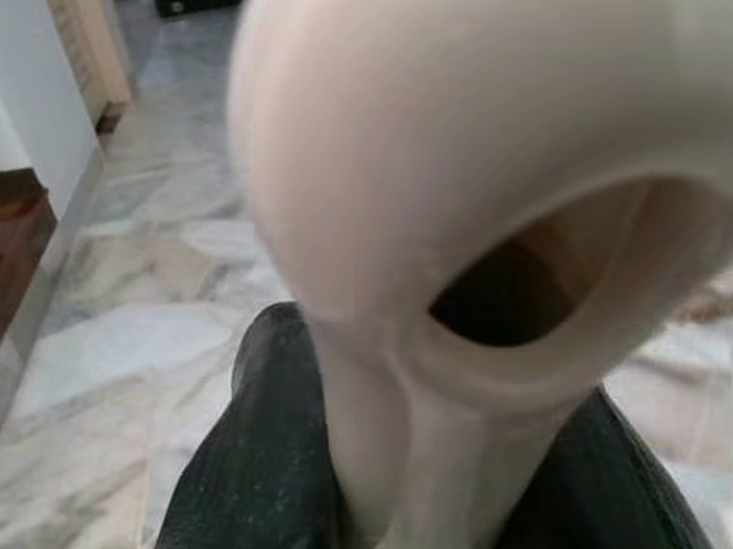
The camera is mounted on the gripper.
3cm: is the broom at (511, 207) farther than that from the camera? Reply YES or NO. YES
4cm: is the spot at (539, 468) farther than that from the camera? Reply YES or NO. YES
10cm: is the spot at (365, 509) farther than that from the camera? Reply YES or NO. NO
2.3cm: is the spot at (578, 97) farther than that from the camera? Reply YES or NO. YES
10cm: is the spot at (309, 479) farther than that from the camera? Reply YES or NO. NO
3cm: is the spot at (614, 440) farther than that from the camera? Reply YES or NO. YES
